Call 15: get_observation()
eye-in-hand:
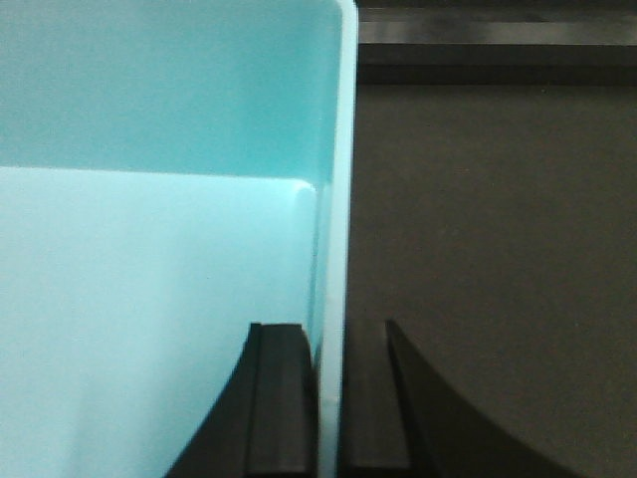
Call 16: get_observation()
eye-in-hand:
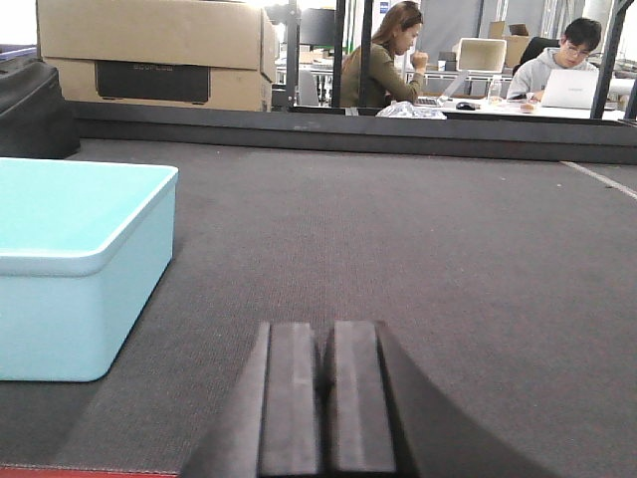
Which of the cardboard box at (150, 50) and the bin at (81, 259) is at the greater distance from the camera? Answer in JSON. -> {"answer": "cardboard box"}
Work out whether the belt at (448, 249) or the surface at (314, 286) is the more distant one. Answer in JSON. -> {"answer": "belt at (448, 249)"}
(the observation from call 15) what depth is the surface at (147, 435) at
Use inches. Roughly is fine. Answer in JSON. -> {"answer_in": 8}
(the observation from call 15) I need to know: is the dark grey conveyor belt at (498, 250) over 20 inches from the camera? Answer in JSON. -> {"answer": true}
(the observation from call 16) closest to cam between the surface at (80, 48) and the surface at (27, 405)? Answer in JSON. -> {"answer": "surface at (27, 405)"}
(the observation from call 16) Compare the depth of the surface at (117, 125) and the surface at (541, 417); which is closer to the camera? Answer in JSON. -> {"answer": "surface at (541, 417)"}
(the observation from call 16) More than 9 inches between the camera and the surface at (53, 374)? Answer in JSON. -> {"answer": true}
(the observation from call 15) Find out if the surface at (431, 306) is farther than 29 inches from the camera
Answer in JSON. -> {"answer": false}
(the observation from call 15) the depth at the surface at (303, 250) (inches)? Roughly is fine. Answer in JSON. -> {"answer_in": 9}
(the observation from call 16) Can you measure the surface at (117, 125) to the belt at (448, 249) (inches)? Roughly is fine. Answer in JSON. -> {"answer_in": 33}
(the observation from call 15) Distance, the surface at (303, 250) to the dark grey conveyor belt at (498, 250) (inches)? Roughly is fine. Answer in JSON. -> {"answer_in": 18}
